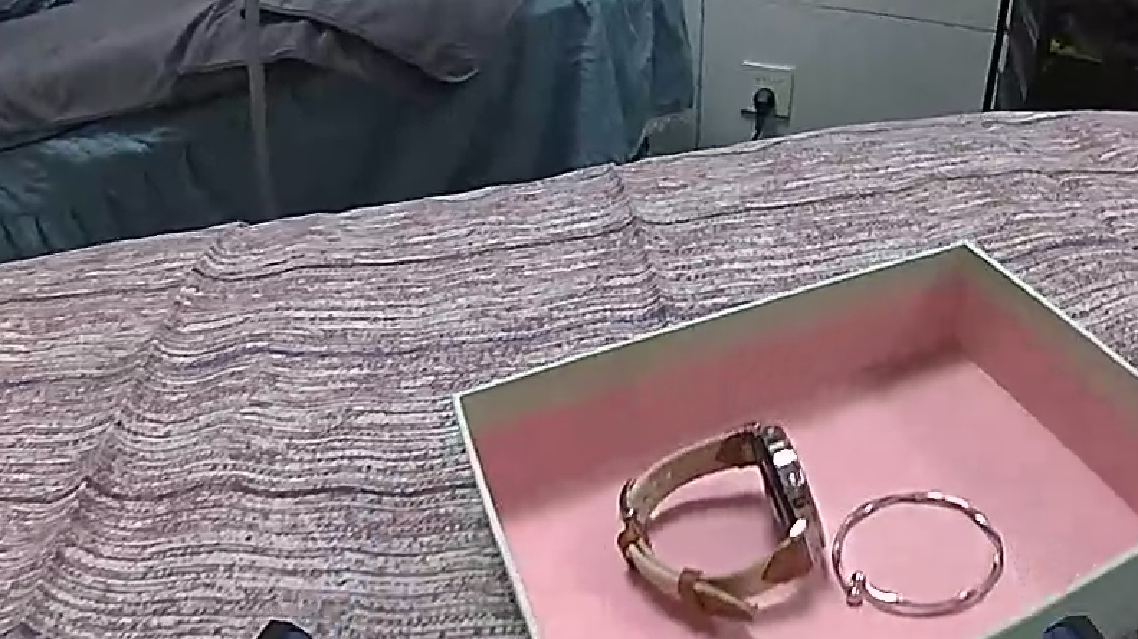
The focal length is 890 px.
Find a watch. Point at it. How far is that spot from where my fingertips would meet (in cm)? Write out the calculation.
Where the fingertips would meet: at (671, 602), depth ≈ 13.1 cm
Watch: at (718, 595), depth ≈ 24.1 cm
Forward = object depth − fingertip depth = 24.1 − 13.1 = 11.0 cm
Right of the fingertips ≈ 1.3 cm
Down from the fingertips ≈ 2.7 cm
Straight-line distance = √(forward² + right² + down²) = √(11.0² + 1.3² + 2.7²) = 11.4 cm
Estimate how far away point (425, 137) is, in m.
0.85
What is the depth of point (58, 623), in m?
0.23
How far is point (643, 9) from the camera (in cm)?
101.6
